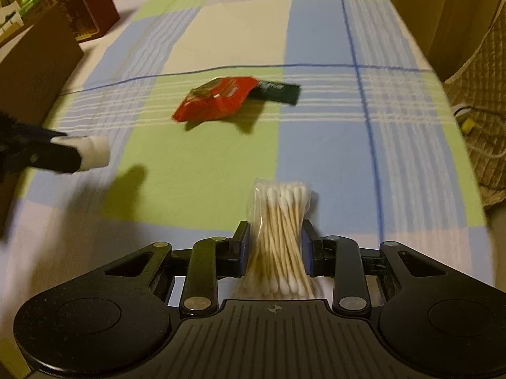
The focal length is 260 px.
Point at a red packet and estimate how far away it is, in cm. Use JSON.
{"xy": [215, 99], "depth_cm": 20.0}
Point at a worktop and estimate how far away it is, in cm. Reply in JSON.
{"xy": [322, 25], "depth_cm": 27.9}
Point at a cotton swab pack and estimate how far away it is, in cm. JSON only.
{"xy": [281, 234], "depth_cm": 13.4}
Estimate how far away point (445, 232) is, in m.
0.148
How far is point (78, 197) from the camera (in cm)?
19.9
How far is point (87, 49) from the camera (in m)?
0.351
